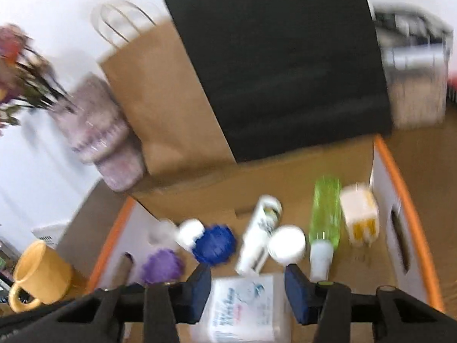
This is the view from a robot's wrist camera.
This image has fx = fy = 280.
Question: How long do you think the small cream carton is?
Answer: 6.2 cm

